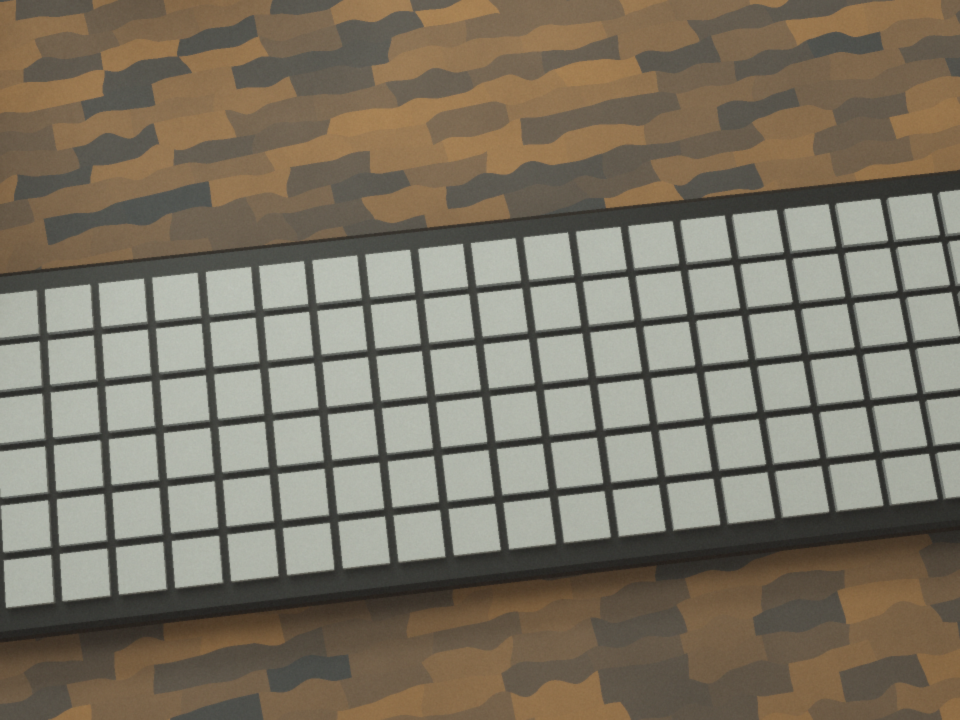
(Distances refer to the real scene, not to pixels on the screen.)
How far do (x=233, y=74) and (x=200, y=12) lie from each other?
29 mm

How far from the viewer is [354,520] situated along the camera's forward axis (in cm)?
60.2

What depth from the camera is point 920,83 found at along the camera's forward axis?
66.7 cm

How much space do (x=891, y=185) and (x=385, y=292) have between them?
188 millimetres

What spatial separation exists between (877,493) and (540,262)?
14.3cm

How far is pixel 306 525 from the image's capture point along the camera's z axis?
0.604m

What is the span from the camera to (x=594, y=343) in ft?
2.033

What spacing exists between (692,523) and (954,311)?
0.123 m

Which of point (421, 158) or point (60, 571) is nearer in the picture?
point (60, 571)

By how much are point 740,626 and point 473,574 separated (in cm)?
9.5

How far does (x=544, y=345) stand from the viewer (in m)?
0.619

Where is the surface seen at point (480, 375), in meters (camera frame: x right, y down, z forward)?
(0.000, 0.005, 0.619)

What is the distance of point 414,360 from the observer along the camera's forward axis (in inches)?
24.30

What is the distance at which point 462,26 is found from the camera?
0.670 m

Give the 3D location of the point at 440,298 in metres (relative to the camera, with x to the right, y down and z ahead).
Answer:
(-0.014, -0.022, 0.623)

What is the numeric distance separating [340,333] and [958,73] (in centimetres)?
25.6

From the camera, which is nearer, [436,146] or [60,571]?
[60,571]

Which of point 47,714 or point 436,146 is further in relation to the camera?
point 436,146

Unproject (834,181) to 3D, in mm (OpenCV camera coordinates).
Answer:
(132, -67, 656)

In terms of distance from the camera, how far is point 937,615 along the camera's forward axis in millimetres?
613

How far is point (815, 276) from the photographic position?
62.8 cm
